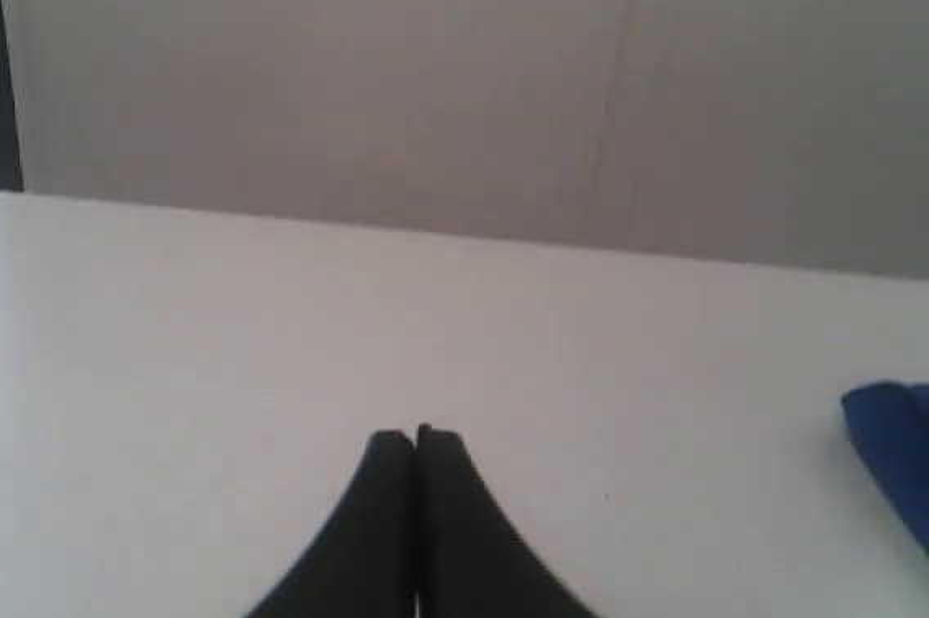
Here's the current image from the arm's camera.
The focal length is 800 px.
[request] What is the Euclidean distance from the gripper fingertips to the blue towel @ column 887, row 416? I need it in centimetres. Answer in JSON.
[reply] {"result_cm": 43.2}
